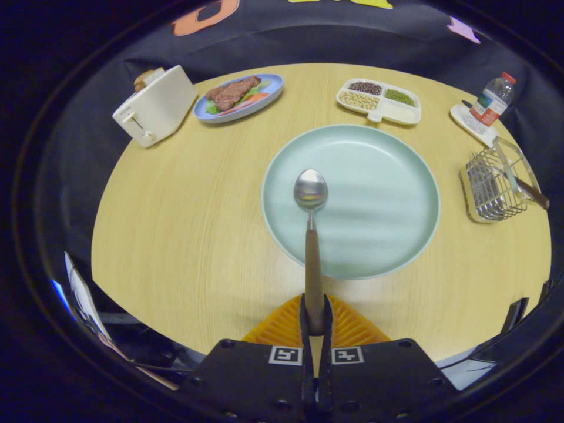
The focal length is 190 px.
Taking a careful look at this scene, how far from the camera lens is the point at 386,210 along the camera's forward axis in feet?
0.623

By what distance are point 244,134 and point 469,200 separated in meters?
0.368

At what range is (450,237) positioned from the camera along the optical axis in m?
0.160

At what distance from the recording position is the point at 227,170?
0.880ft

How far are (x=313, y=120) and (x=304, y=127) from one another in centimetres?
2.6

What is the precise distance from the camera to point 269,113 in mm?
309

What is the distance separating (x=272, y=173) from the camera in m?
0.217

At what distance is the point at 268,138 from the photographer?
0.915 ft

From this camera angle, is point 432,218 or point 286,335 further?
point 432,218

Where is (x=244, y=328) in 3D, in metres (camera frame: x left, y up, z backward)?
(0.052, -0.151, -0.175)

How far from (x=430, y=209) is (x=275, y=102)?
0.352 metres

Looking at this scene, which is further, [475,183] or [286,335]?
[475,183]

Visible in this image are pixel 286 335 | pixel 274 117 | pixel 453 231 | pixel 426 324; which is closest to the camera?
pixel 286 335

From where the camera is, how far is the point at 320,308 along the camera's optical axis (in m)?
0.111

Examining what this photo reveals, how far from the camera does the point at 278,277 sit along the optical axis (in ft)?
0.630

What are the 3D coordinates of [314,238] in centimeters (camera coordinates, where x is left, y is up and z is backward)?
(-2.9, -2.8, -17.1)

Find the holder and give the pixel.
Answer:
[492,187]

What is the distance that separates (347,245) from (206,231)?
6.94 inches
